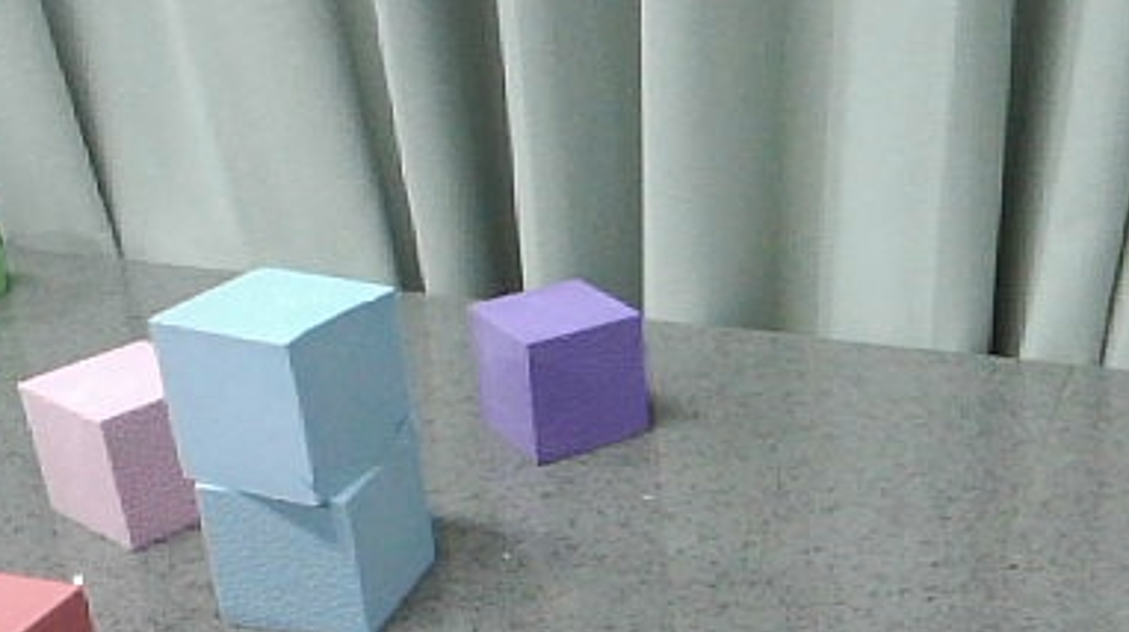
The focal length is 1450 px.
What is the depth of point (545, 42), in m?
0.79
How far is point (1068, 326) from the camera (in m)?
0.74
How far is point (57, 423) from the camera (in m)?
0.60
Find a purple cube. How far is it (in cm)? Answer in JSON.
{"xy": [560, 347], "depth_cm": 64.2}
